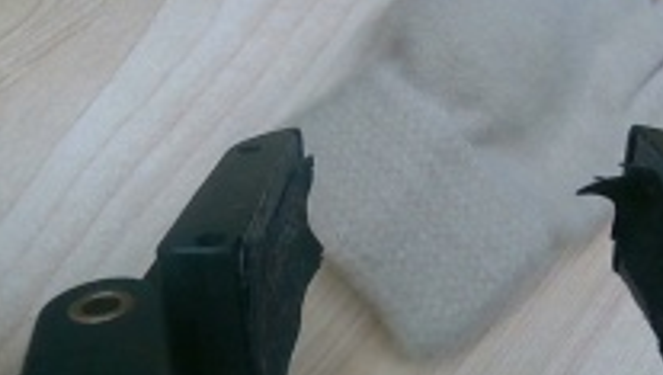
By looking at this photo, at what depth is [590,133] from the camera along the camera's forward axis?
20.1cm

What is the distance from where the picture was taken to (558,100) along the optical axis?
0.200 meters

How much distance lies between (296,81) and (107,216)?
66 mm

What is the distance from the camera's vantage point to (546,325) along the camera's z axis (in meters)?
0.189

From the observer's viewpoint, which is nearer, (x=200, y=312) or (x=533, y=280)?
(x=200, y=312)

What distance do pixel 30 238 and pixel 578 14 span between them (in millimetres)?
167

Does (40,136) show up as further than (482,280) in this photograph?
Yes

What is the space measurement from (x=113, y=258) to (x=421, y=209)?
0.083m

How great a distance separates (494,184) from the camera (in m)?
0.188

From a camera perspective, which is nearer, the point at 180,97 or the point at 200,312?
the point at 200,312

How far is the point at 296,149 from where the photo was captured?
106mm

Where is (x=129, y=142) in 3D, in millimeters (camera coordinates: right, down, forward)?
(-56, -13, 204)

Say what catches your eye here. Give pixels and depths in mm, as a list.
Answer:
- cream glove (510, 116): 191 mm

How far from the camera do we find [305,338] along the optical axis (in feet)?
0.611

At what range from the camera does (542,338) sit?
0.188 metres

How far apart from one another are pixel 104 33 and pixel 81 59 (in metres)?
0.010

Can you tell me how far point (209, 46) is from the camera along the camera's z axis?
216 mm

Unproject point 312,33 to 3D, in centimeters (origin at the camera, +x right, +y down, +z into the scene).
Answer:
(-0.5, -4.8, 21.8)
